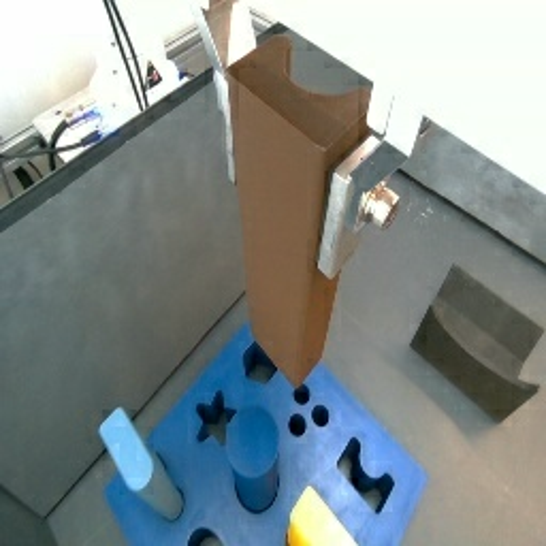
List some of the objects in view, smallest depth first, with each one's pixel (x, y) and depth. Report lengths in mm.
1. blue cylinder: [252, 444]; 247 mm
2. blue board with holes: [331, 444]; 342 mm
3. dark gray curved block: [483, 344]; 439 mm

